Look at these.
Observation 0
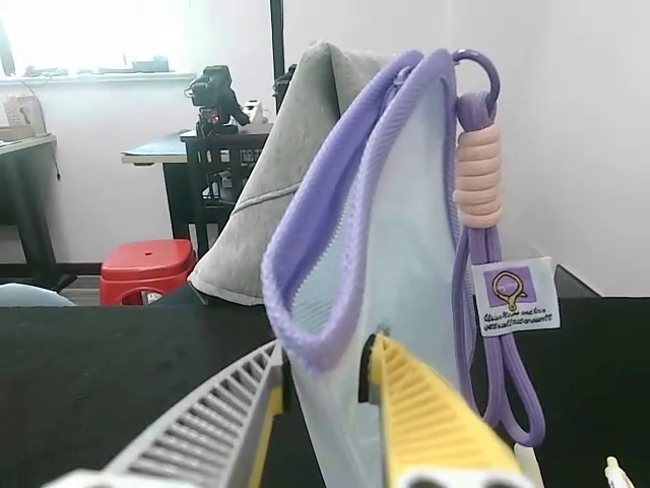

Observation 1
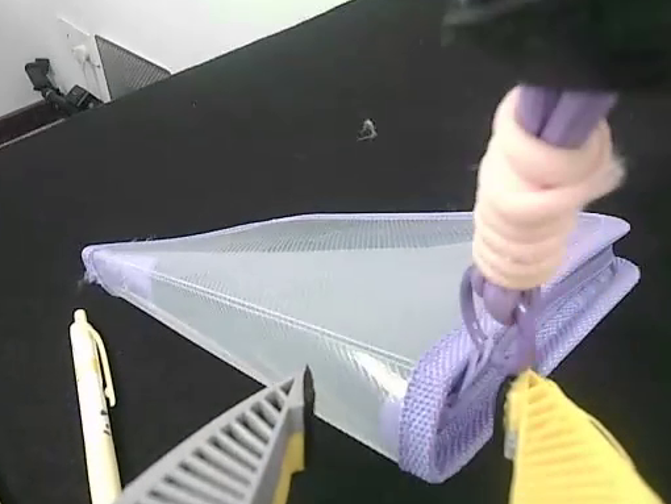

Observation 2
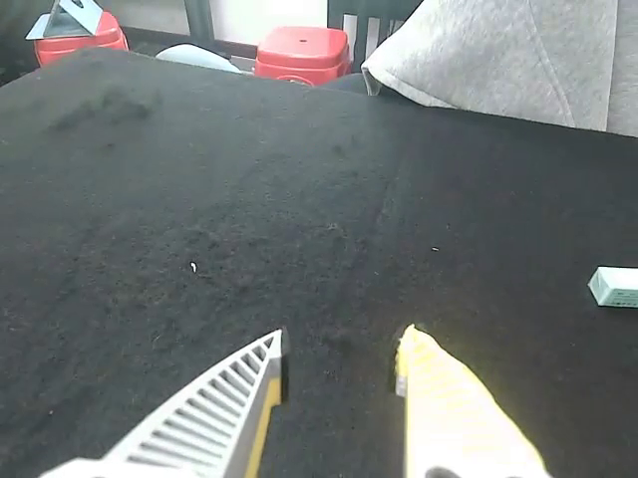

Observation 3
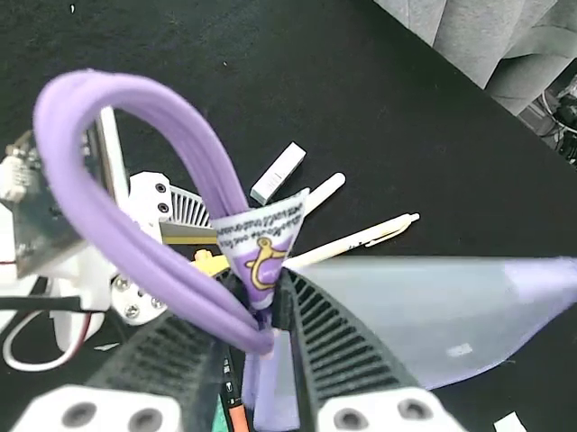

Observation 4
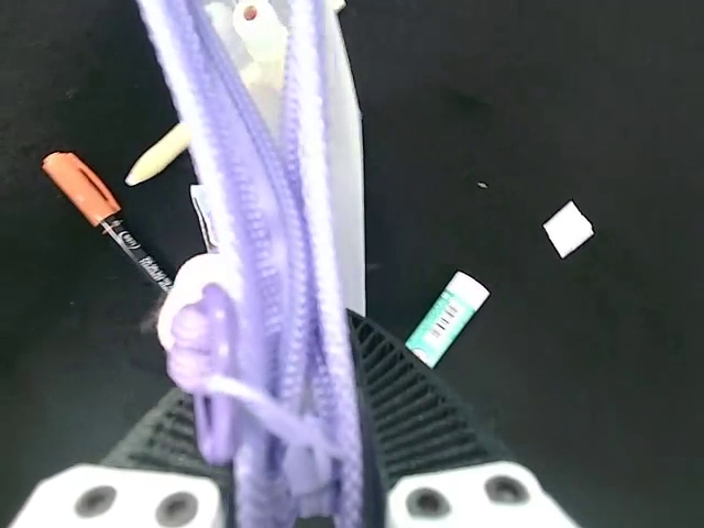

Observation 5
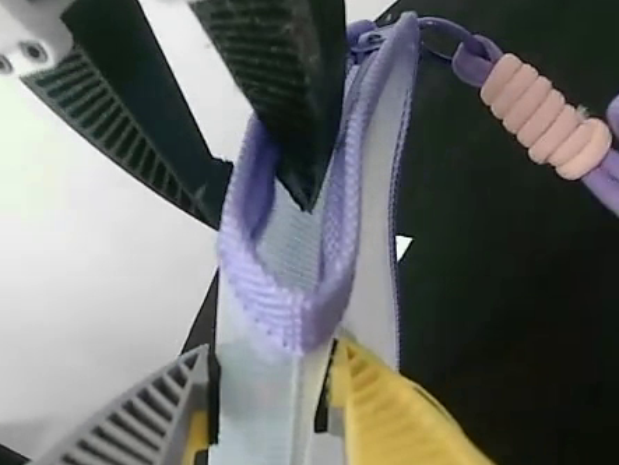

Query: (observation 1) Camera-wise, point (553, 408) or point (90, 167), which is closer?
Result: point (553, 408)
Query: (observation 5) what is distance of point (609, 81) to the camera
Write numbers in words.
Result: thirty-four centimetres
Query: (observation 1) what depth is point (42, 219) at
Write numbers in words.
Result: thirty-five centimetres
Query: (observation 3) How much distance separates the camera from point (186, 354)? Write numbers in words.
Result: nine centimetres
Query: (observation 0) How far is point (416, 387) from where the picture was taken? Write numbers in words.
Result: ten centimetres
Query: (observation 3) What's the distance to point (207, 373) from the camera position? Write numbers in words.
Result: nine centimetres
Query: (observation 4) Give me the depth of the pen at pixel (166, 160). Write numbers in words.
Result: twenty-six centimetres
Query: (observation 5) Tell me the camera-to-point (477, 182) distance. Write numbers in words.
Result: thirty-eight centimetres
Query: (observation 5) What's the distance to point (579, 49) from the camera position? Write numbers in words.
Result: thirty-eight centimetres
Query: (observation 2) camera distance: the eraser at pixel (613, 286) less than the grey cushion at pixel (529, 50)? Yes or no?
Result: yes
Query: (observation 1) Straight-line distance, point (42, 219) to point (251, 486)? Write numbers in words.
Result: thirty-two centimetres
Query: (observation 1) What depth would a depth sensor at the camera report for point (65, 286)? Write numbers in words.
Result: thirty-two centimetres
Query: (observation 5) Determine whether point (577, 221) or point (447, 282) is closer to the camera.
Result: point (577, 221)
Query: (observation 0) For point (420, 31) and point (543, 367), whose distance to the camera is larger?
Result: point (420, 31)
